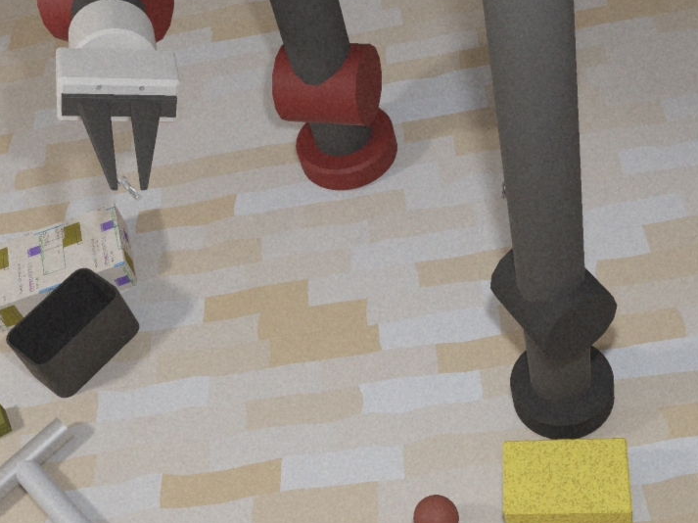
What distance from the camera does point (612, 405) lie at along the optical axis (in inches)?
38.83

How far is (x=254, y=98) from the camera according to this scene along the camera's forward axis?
1360 millimetres

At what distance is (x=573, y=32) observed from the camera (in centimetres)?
65.9

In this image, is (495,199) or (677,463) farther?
(495,199)

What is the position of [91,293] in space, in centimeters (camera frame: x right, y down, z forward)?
(-28.1, 3.5, 118.5)

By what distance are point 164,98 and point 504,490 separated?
43.7 cm

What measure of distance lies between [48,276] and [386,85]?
46.1 cm

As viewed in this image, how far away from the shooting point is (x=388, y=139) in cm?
121.8

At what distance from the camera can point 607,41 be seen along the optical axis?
129.0 centimetres

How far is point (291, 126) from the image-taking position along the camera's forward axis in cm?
131.4

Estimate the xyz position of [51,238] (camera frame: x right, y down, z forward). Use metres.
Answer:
(-0.336, -0.026, 1.222)

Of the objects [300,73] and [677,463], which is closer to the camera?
[677,463]

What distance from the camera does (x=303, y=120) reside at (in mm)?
1178

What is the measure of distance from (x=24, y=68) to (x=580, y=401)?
3.049 ft

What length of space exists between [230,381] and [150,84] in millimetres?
346

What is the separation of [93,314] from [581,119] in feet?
1.929

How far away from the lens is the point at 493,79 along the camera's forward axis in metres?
0.695

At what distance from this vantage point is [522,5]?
0.624 m

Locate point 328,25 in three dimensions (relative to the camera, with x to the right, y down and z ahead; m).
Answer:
(-0.021, -0.236, 1.084)

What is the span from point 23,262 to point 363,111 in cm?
41.6
